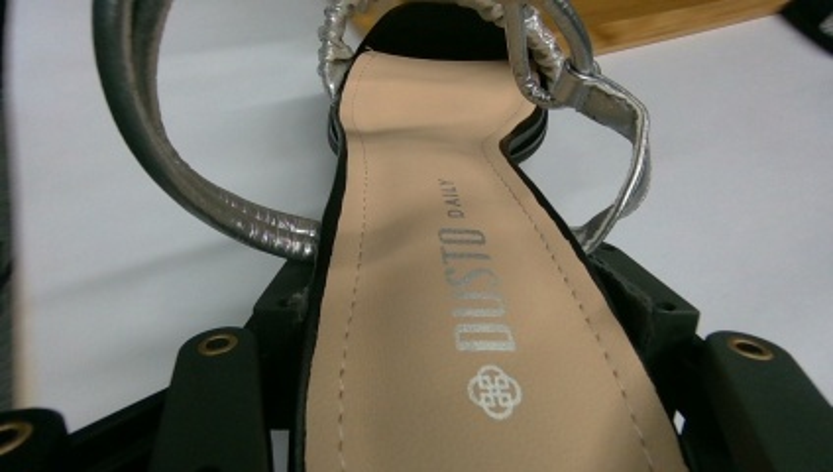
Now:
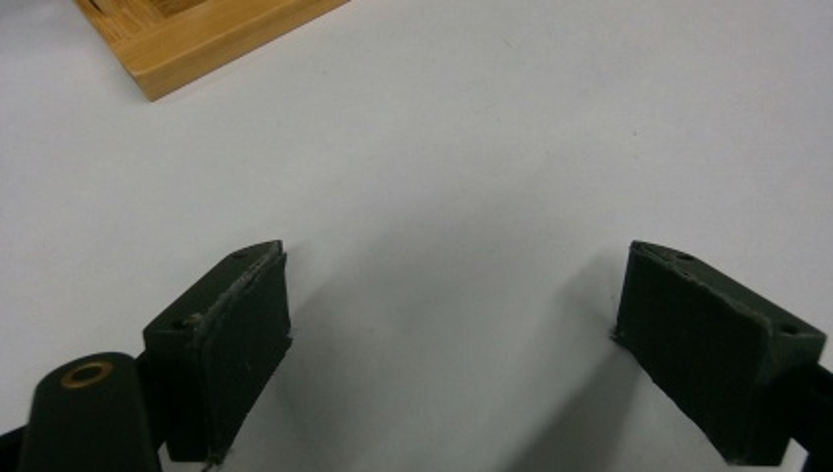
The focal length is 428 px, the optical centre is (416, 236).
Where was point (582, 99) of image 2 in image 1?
[655, 159]
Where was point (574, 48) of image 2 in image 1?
[654, 131]
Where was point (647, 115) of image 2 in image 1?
[693, 177]
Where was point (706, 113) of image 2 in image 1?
[729, 185]
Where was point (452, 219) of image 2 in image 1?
[574, 200]
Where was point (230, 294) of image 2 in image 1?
on the gripper
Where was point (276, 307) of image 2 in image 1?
on the gripper
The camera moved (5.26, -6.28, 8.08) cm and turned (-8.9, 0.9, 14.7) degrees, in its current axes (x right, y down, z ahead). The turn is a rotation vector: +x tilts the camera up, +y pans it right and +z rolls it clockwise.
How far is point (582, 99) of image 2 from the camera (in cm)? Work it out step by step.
In image 1: (655, 159)
Lens distortion: small
Without the rotation = (655, 159) rotated by (8.9, -0.9, -14.7) degrees = (621, 28)
Shift in y = 28 − 99 = -71 px
Pixels from centre = 28 − 236 = -208 px
Depth = (focal length × move down − pixels from centre × move ahead) / shift = (428 × (-6.28) − (-208) × 8.08) / (-71) = (-2687.84 − (-1680.64)) / (-71) = -1007.2 / (-71) = 14.2 cm
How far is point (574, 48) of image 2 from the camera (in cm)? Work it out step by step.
In image 1: (654, 131)
Lens distortion: small
Without the rotation = (654, 131) rotated by (8.9, -0.9, -14.7) degrees = (615, -2)
Shift in y = -2 − 48 = -50 px
Pixels from centre = -2 − 236 = -238 px
Depth = (focal length × move down − pixels from centre × move ahead) / shift = (428 × (-6.28) − (-238) × 8.08) / (-50) = (-2687.84 − (-1923.04)) / (-50) = -764.8 / (-50) = 15.3 cm
